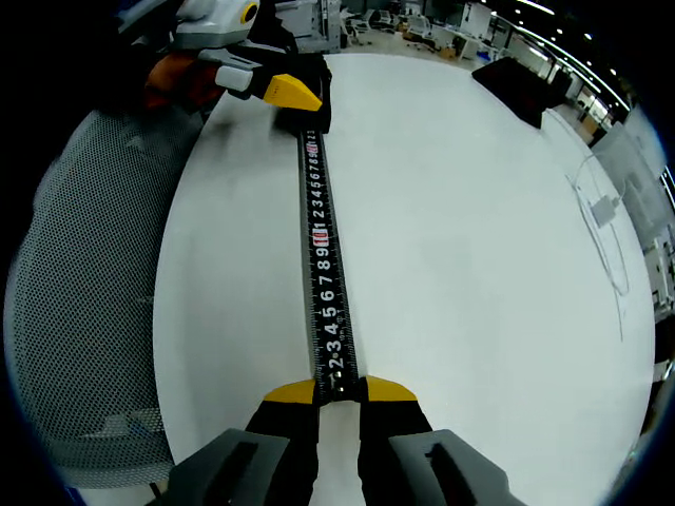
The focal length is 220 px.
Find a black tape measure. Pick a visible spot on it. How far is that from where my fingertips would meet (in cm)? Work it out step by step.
Where the fingertips would meet: pixel (345, 369), depth ≈ 12.5 cm
Black tape measure: pixel (335, 373), depth ≈ 10.7 cm
Forward = object depth - fingertip depth = 10.7 - 12.5 = -1.8 cm
Right of the fingertips ≈ -0.6 cm
Down from the fingertips ≈ -0.7 cm
Straight-line distance = √(forward² + right² + down²) = √((-1.8)² + (-0.6)² + (-0.7)²) = 2.0 cm
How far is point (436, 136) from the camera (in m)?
0.206
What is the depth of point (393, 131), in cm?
20.7
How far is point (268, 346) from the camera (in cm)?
13.4
